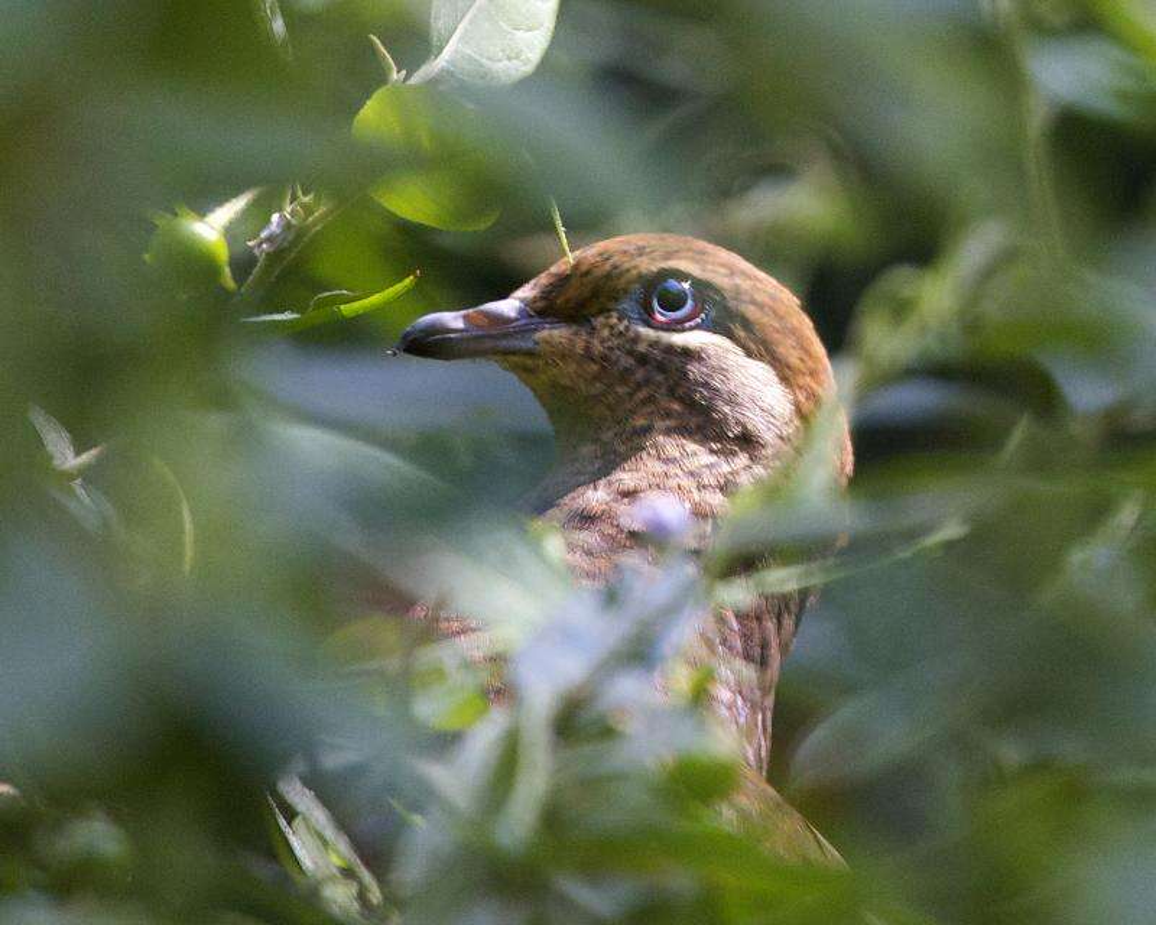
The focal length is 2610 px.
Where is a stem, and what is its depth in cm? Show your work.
Location: (286, 252)
Endpoints: (242, 295), (347, 201)
Size in the image = √((347 - 242)² + (295 - 201)²) = 141 px
Physical size ≈ 1.7 cm
Distance from the camera = focal length × physical size / size in the image = 2610 × 1.7 / 141 = 31.5 cm
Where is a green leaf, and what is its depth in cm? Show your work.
Location: (337, 307)
Endpoints: (246, 321), (416, 284)
Size in the image = √((416 - 246)² + (321 - 284)²) = 174 px
Physical size ≈ 2.1 cm
Distance from the camera = focal length × physical size / size in the image = 2610 × 2.1 / 174 = 31.5 cm
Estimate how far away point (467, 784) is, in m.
0.27
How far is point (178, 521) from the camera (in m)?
0.27
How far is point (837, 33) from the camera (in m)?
0.26
